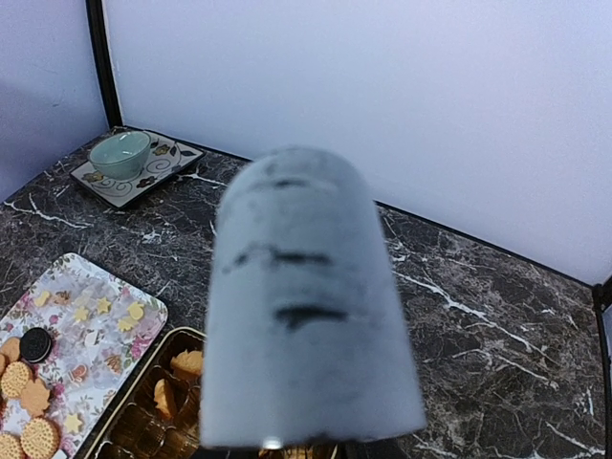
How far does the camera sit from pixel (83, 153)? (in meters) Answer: 0.627 m
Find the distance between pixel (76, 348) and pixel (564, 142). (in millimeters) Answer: 697 mm
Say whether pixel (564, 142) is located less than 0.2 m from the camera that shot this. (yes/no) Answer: No
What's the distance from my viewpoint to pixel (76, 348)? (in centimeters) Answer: 30.5 cm
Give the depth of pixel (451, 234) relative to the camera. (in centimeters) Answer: 49.4 cm
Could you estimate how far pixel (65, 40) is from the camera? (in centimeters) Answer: 53.4 cm
